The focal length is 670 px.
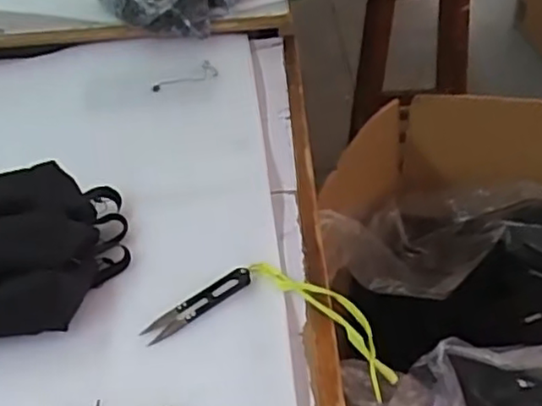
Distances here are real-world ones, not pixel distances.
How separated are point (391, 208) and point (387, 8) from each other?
0.601 meters

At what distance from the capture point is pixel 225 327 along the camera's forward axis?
1.802 feet

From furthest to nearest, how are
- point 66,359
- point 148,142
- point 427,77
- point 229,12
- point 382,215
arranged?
point 427,77 > point 382,215 > point 229,12 > point 148,142 > point 66,359

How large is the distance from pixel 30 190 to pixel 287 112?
0.338 meters

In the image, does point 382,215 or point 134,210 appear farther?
point 382,215

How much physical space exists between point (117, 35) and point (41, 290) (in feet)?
1.573

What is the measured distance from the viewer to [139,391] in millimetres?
500

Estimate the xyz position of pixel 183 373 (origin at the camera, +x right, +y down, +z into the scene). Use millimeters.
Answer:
(-67, 131, 511)

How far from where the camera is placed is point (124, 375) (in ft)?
1.680

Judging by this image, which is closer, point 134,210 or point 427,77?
point 134,210

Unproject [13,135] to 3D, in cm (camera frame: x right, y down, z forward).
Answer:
(-31.2, -8.1, 79.5)

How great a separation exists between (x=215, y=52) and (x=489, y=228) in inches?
22.80

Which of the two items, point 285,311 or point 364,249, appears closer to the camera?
point 285,311

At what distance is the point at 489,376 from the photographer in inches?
25.48

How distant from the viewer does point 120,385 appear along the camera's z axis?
0.504m

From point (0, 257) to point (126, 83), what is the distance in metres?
0.352

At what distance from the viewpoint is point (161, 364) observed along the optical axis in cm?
52.0

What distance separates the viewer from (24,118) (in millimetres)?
797

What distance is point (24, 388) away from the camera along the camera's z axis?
500 mm

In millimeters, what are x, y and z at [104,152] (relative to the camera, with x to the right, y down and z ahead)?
(-203, -61, 806)

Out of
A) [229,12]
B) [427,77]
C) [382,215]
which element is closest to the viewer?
[229,12]

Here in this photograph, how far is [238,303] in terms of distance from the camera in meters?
0.567

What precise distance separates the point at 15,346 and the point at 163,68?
434mm
